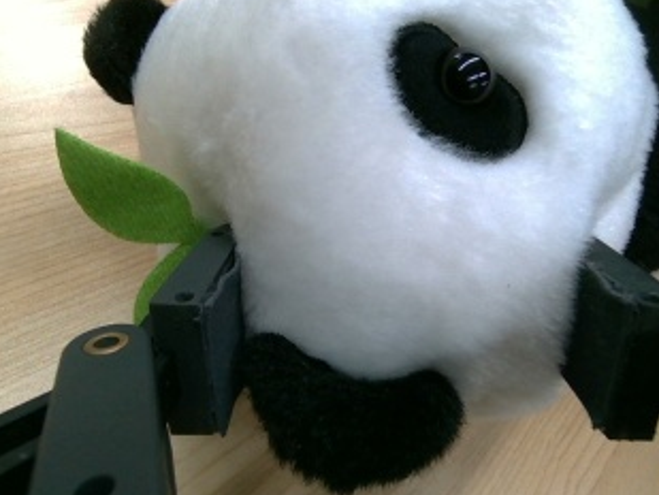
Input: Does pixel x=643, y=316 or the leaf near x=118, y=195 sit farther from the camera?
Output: leaf near x=118, y=195
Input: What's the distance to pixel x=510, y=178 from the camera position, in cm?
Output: 8.5
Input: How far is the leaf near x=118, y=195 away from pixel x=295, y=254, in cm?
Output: 4.1
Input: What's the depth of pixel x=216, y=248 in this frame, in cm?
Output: 8.8
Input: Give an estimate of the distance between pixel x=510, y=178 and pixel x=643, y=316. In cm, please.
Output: 3.2
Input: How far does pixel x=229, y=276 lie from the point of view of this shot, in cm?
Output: 8.2
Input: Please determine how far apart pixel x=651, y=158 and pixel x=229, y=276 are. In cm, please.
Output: 9.7
